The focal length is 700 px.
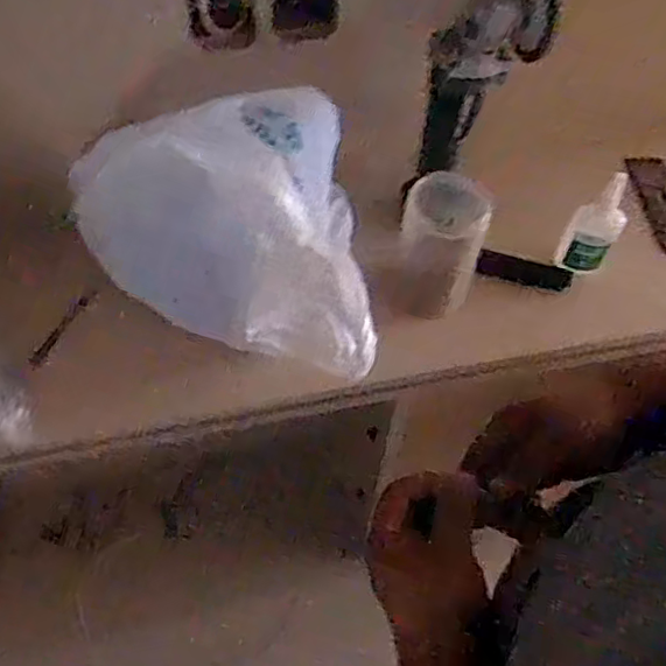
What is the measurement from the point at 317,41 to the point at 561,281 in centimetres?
40.6

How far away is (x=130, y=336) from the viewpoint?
0.774 meters

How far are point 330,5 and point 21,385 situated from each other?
521 millimetres

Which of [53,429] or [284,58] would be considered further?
[284,58]

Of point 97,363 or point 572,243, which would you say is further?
point 572,243

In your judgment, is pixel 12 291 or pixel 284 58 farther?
pixel 284 58

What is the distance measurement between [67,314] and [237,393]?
206 mm

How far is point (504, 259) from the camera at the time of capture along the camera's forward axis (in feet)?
2.764

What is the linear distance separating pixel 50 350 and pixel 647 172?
79.4 cm

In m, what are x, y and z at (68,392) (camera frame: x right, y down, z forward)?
(-0.281, 0.063, 0.728)

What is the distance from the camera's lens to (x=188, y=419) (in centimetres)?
77.3

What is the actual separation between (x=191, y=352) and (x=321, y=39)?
1.264ft

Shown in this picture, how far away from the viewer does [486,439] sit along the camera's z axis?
1.885 ft

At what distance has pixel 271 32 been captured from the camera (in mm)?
769

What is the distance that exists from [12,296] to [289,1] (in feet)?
1.407

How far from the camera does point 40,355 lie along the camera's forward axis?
0.718m

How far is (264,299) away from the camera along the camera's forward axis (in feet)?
2.160

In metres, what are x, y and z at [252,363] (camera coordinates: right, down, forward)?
(-0.093, 0.035, 0.804)

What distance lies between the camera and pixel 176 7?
0.721m

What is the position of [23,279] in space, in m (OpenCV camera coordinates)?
(-0.325, -0.056, 0.720)

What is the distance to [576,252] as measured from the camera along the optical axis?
2.799ft
